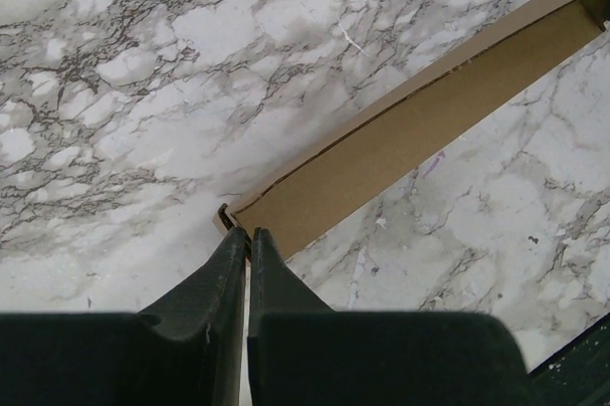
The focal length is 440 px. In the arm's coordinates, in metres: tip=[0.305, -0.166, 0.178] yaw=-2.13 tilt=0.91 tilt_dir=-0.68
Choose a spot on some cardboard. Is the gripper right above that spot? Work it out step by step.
Cardboard: pixel (303, 199)
Where the gripper would land: (223, 214)
Error right in the picture: about 0.024 m
Error up in the picture: about 0.012 m
Picture right, in the arm's axes = (cos(yaw), sin(yaw)) = (cos(-2.13), sin(-2.13)) = (-0.531, -0.848)
Picture up, in the arm's axes = (-sin(yaw), cos(yaw)) = (0.848, -0.531)
Move = error right * picture right + error up * picture up = 0.024 * (-0.531, -0.848) + 0.012 * (0.848, -0.531) = (-0.003, -0.027) m
Goal = tip + move = (0.305, -0.166) + (-0.003, -0.027) = (0.302, -0.193) m
Length of the move = sqrt((-0.003)^2 + (-0.027)^2) = 0.027 m
Lined up (within 0.02 m)? 0.027 >= 0.02, so no
